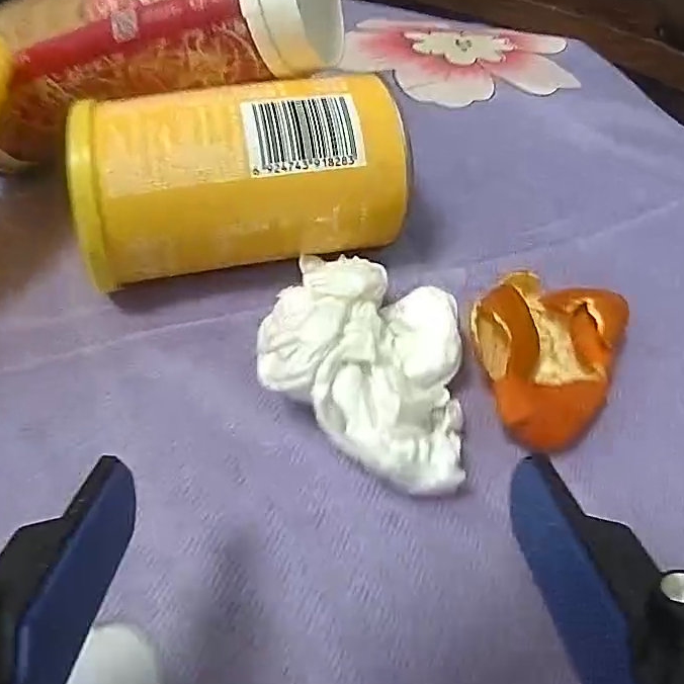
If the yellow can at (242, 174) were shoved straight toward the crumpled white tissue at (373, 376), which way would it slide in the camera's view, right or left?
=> right
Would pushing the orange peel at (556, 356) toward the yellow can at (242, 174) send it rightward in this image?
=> no
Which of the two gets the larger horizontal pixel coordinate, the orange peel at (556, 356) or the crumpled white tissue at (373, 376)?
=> the orange peel
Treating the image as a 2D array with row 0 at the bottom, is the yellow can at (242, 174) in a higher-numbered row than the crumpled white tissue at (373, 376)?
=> yes
